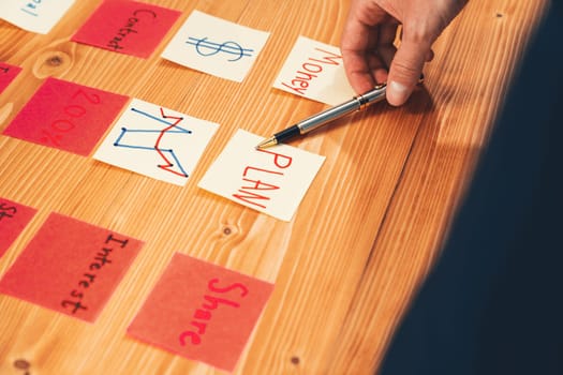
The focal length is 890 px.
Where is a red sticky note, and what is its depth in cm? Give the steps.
Position in the image: (67, 116)
Edge pixels: (5, 129), (122, 107)
Size in pixels = √((122 - 5)² + (129 - 107)²) = 119 px
Physical size ≈ 9.7 cm
Distance = focal length · physical size / size in pixels = 890 · 9.7 / 119 = 72.5 cm
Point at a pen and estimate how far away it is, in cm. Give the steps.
Position in the image: (326, 116)
Edge pixels: (256, 148), (386, 88)
Size in pixels = √((386 - 256)² + (148 - 88)²) = 143 px
Physical size ≈ 11.5 cm
Distance = focal length · physical size / size in pixels = 890 · 11.5 / 143 = 71.6 cm
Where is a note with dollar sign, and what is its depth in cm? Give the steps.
Position in the image: (216, 46)
Edge pixels: (171, 42), (260, 50)
Size in pixels = √((260 - 171)² + (50 - 42)²) = 89 px
Physical size ≈ 7.8 cm
Distance = focal length · physical size / size in pixels = 890 · 7.8 / 89 = 78.0 cm
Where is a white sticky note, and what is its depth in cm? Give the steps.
Position in the image: (262, 175)
Edge pixels: (208, 169), (312, 180)
Size in pixels = √((312 - 208)² + (180 - 169)²) = 105 px
Physical size ≈ 8.1 cm
Distance = focal length · physical size / size in pixels = 890 · 8.1 / 105 = 68.7 cm
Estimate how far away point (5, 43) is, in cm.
79.0
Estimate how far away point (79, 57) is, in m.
0.78
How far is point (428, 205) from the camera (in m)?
0.67
